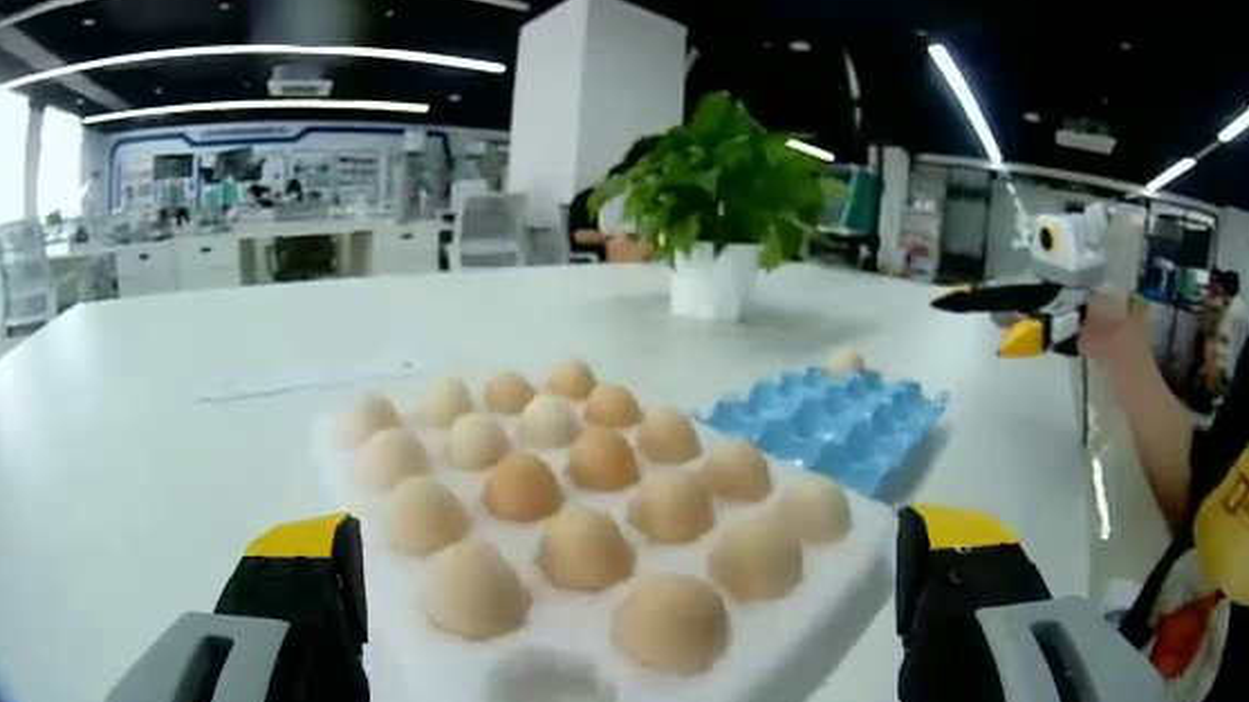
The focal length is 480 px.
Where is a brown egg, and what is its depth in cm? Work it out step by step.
Location: (602, 465)
Edges: (570, 458), (635, 458)
Size in the image = 635 − 570 = 65 px
Physical size ≈ 3.5 cm
Distance from the camera = focal length × physical size / size in the image = 480 × 3.5 / 65 = 25.8 cm
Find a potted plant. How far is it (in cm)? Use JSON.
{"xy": [723, 196], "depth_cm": 63.1}
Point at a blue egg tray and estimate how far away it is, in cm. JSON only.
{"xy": [853, 427], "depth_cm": 30.7}
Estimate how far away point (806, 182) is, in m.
0.666
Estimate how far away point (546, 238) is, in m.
3.165
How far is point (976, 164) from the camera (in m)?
4.460
